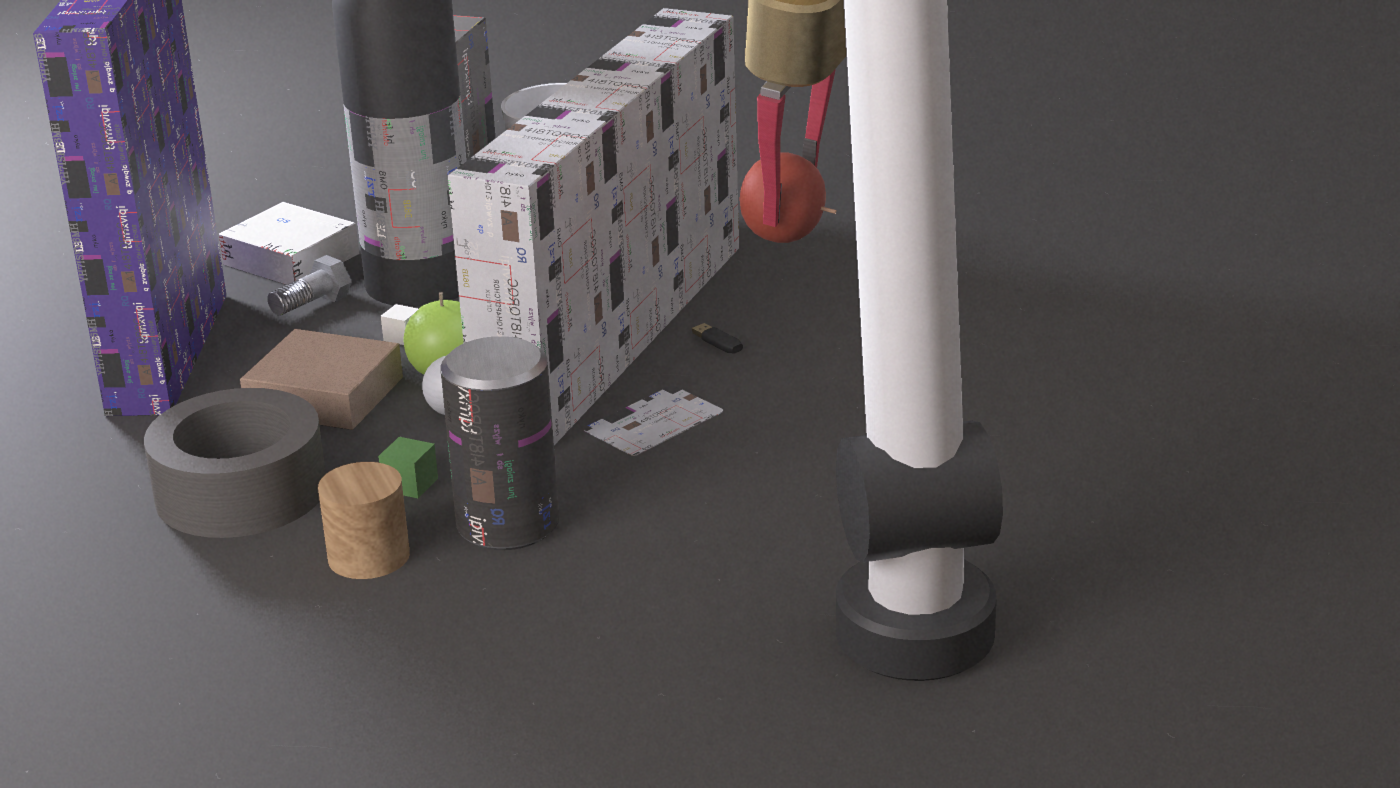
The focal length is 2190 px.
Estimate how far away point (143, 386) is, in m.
1.536
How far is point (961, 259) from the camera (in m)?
1.729
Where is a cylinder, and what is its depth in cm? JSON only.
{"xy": [364, 520], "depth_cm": 133.5}
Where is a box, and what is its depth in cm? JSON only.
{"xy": [604, 206], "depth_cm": 150.3}
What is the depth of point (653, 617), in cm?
130.9
